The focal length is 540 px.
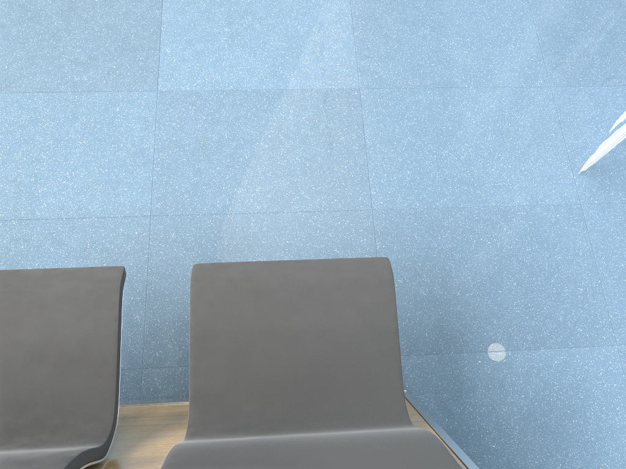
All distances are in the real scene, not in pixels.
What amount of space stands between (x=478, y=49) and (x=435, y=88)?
0.26 metres

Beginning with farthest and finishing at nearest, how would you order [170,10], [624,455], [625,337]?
[170,10]
[625,337]
[624,455]

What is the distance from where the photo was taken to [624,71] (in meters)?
2.12

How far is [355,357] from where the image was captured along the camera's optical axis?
1.27 m

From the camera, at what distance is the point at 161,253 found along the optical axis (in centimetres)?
174

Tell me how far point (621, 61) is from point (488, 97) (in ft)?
1.94

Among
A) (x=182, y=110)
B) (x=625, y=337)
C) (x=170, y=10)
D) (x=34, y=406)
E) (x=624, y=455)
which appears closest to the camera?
(x=34, y=406)

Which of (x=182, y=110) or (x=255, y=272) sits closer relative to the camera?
(x=255, y=272)

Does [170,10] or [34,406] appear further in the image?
[170,10]

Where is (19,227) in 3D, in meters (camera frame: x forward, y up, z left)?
(1.74, 0.02, 0.94)

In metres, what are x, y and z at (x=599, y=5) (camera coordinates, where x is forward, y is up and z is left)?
(2.24, 0.95, -1.18)

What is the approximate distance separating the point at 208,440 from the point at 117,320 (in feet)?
1.20

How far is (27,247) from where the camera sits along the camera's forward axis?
5.64 ft

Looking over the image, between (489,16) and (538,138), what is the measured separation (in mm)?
574

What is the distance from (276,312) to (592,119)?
149 centimetres

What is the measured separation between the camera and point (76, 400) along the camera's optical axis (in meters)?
1.20

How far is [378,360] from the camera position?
127 cm

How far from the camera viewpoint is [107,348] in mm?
1238

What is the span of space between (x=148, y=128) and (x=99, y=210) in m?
0.34

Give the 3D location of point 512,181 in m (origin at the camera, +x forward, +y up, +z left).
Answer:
(1.91, 0.19, -0.70)

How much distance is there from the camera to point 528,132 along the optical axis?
78.4 inches

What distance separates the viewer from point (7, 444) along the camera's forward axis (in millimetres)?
1129

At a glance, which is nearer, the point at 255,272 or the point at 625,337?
the point at 255,272
